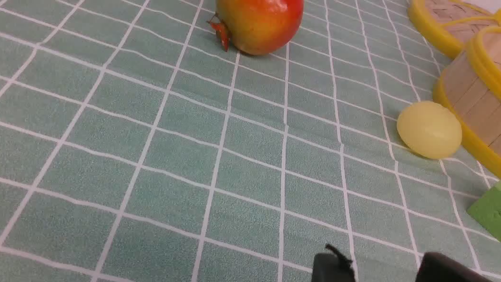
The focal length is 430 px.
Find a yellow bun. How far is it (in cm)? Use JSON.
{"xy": [428, 124], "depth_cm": 35.2}
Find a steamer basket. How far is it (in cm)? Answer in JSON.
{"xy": [475, 88], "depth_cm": 39.4}
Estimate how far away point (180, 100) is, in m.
0.317
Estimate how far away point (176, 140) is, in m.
0.287
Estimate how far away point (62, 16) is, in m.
0.340
